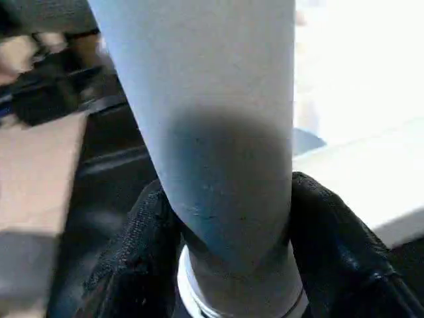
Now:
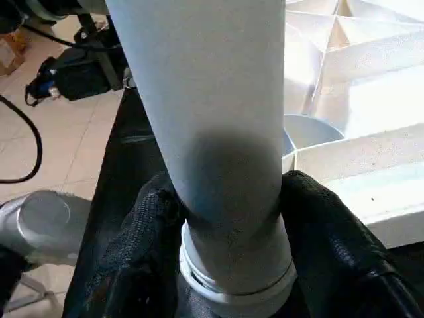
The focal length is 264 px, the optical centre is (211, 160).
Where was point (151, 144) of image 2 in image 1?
[121, 170]
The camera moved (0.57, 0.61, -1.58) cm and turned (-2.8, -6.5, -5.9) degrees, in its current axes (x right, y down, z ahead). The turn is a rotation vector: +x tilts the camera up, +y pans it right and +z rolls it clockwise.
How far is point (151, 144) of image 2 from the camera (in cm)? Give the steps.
Same point in image 1: (121, 170)
Lens distortion: small
Corrected for the turn = (121, 170) rotated by (2.8, 6.5, 5.9) degrees = (153, 149)
Parallax in y = 149 - 144 = 5 px, too small to triangulate
Depth ≈ 25.8 cm
